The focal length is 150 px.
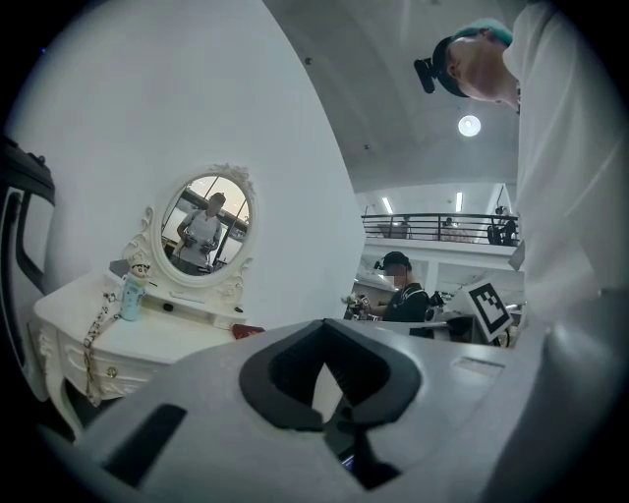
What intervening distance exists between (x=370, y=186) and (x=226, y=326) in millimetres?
5350

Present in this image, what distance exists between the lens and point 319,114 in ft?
3.608

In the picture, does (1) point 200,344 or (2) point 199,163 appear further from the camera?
(2) point 199,163

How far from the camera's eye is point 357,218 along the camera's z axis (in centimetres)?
172.8

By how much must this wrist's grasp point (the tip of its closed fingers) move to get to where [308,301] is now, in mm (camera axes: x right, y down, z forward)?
(-68, 378, 1126)

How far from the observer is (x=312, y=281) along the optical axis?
1254 millimetres

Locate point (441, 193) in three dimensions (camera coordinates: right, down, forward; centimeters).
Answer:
(417.4, -191.6, 384.9)

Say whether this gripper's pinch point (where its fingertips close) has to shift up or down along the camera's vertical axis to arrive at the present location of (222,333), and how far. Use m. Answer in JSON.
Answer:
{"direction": "down", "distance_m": 0.373}

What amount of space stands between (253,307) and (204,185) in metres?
0.771

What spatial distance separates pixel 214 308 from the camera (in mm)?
681

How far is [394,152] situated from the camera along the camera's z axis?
348.4 cm

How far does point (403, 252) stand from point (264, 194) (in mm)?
3136

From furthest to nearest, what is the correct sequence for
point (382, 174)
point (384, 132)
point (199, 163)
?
point (382, 174) → point (384, 132) → point (199, 163)

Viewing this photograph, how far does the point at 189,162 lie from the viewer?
539 mm

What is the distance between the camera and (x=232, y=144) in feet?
2.205

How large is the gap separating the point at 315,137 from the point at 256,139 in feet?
1.935

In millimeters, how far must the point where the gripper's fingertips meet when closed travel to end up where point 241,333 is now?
769

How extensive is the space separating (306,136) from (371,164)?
13.209 ft

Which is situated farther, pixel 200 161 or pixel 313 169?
pixel 313 169

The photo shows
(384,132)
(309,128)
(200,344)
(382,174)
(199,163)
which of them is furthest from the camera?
(382,174)

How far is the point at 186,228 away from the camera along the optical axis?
0.621 m

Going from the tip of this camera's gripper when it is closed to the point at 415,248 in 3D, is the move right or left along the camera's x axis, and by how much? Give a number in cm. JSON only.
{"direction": "right", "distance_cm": 211.7}

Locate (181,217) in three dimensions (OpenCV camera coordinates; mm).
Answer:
(-682, -171, 598)

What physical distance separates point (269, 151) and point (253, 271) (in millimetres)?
779

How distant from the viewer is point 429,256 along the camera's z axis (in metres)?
2.604

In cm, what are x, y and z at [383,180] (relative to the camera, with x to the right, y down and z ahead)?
(224.8, -232.3, 435.6)

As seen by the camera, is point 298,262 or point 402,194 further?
point 402,194
